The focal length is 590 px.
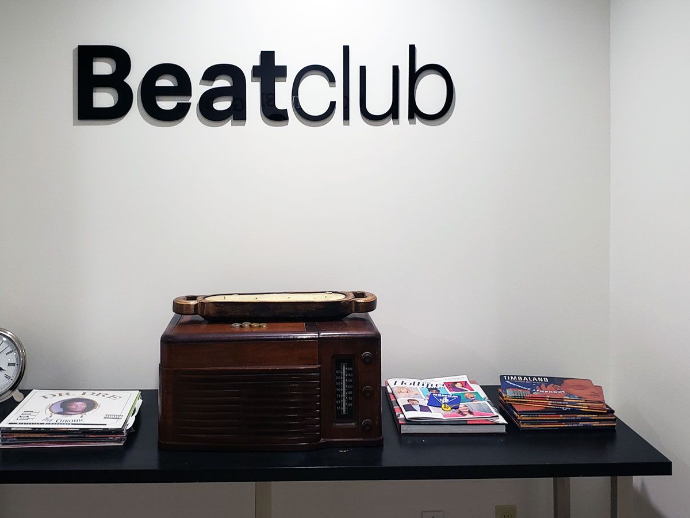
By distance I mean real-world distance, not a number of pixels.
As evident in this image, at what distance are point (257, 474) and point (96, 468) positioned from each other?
0.36 m

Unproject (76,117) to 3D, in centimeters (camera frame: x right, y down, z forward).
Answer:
(-83, -44, 180)

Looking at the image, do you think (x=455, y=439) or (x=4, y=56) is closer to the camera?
(x=455, y=439)

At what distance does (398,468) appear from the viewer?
4.35 ft

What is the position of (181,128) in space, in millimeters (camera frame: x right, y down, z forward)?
(-507, -403, 1819)

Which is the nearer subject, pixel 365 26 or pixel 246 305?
pixel 246 305

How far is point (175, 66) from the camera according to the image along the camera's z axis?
1.80 meters

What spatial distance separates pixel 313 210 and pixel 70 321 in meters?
0.84

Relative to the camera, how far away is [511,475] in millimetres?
1352

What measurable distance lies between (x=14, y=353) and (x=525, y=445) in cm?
141

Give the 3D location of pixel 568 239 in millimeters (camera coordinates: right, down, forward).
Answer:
(712, -61, 1901)

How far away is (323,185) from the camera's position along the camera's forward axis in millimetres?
1855

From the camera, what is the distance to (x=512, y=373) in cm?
193

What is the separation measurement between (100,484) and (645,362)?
1.70 meters

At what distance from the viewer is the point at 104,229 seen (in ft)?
5.98

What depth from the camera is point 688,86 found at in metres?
1.49

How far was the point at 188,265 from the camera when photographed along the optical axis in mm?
1842

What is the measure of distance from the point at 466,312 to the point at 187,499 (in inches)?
42.5

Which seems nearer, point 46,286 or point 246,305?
point 246,305

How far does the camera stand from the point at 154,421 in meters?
1.58

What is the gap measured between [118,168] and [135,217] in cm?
16
